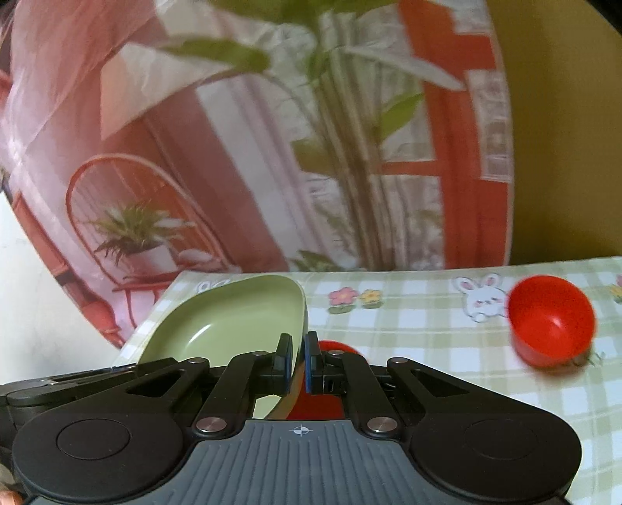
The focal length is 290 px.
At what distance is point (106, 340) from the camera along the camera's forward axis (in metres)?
1.020

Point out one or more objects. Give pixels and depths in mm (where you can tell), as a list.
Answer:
- red plastic bowl (550,321)
- printed backdrop (241,163): 409 mm

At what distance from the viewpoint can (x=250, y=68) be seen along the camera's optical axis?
11.76 inches

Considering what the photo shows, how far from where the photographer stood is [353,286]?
0.430m

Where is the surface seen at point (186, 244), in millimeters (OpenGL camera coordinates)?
(-235, 56, -577)

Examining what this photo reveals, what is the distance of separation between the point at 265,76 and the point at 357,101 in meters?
0.120

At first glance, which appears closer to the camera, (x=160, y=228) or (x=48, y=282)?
(x=160, y=228)

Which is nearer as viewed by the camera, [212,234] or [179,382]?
[179,382]

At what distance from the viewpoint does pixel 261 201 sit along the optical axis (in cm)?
45.5

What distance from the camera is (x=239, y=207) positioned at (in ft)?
1.558

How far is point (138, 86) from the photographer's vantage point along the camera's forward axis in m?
0.326

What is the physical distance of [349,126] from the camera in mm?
331

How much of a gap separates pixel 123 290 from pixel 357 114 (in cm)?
76.9

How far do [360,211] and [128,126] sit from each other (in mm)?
404

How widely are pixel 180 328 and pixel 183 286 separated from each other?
1.277ft

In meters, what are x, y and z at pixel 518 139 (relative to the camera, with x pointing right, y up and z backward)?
(0.278, 0.167, -0.260)

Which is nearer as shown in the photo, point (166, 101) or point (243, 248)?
point (166, 101)

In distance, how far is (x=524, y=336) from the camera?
25.4 cm
